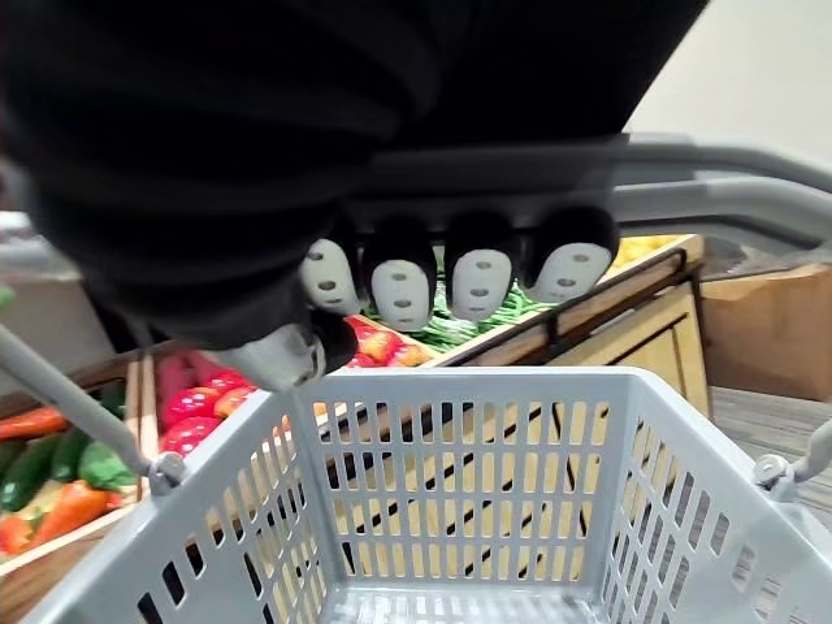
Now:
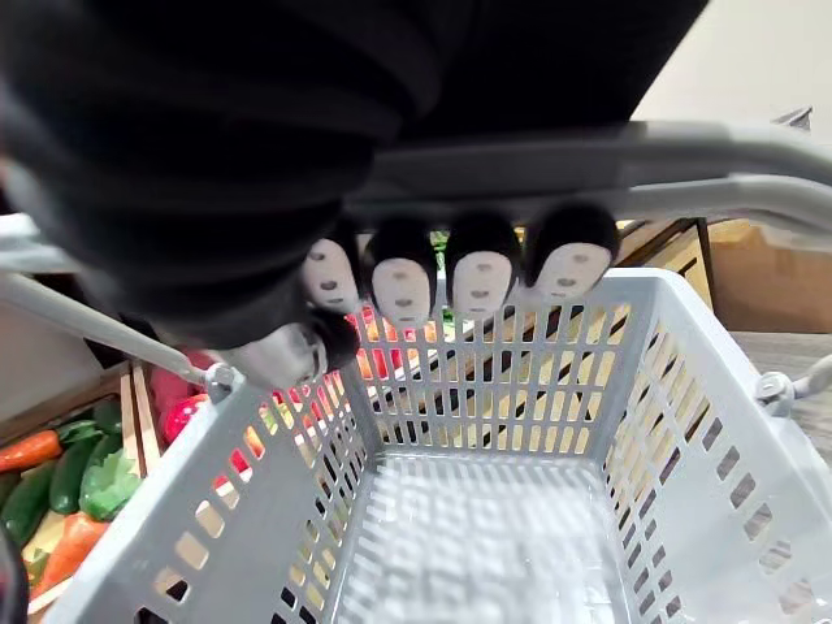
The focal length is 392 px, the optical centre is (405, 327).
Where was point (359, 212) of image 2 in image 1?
on the gripper
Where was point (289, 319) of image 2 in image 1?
on the gripper
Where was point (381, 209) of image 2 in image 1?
on the gripper
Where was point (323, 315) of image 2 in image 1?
on the gripper
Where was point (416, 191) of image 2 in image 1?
on the gripper
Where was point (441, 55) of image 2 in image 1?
on the gripper
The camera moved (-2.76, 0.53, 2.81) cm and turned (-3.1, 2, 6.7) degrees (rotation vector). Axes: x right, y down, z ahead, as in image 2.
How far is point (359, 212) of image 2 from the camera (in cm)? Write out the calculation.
In image 1: it moves with the camera, so can't triangulate
Estimated depth ≈ 8.4 cm
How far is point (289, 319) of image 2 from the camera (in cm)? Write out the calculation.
In image 1: it moves with the camera, so can't triangulate
Estimated depth ≈ 8.4 cm
